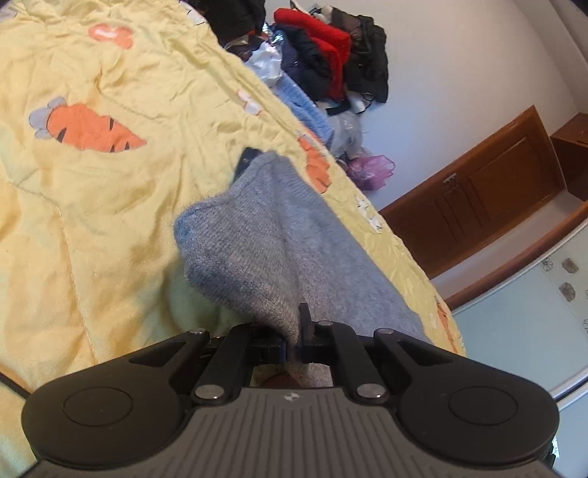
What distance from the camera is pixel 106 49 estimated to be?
18.9 cm

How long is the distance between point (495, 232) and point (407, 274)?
2.33 meters

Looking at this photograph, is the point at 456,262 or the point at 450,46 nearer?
the point at 450,46

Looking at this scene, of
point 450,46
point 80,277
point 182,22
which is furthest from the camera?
point 450,46

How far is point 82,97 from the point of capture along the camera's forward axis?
0.15 m

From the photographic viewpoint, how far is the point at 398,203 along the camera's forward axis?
2.29 metres

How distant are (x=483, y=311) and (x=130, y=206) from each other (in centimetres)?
158.4

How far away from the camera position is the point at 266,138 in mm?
375

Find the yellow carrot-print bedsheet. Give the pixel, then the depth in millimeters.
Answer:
(92,205), 129 millimeters

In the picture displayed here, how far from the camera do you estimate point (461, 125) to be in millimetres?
1855

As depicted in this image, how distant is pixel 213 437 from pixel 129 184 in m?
0.17

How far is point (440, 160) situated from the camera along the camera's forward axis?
80.62 inches

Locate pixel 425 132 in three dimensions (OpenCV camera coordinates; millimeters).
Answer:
(1130, -934, 1979)

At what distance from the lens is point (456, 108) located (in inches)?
70.97

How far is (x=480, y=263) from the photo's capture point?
2.19 m

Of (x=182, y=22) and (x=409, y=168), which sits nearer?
(x=182, y=22)

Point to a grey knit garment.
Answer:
[279, 242]

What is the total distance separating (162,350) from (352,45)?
6.094 feet

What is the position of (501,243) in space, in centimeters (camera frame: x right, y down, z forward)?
(205.5, -0.6, 210.2)

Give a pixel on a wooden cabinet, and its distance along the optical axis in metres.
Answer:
[474, 187], 2.020 metres
